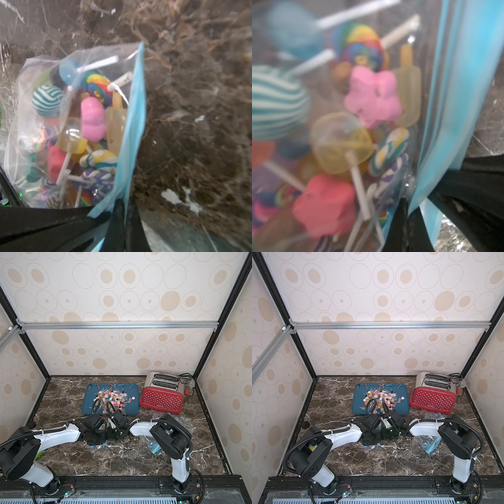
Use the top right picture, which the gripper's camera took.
**Question:** which is deeper pixel x=487, y=146 or pixel x=494, y=184
**Answer:** pixel x=487, y=146

**Question:** pixel x=498, y=101 further from lens than pixel x=439, y=236
Write 1 for yes and 0 for no.
**Answer:** 0

**Question:** Estimate how far from the lens pixel x=497, y=60 is. Report lengths in cm.
**Answer:** 7.9 centimeters

**Question:** Pixel x=422, y=211 — depth? Report lengths in cm.
**Answer:** 9.8 centimeters

**Question:** Quick sanity check: pixel x=502, y=76 more than 4.1 centimeters out from the camera? Write 1 for yes and 0 for no.
**Answer:** 1

**Question:** In three-dimensional space, how far apart are pixel x=498, y=101 and pixel x=494, y=184? Report lengths in cm.
**Answer:** 6.7 centimeters

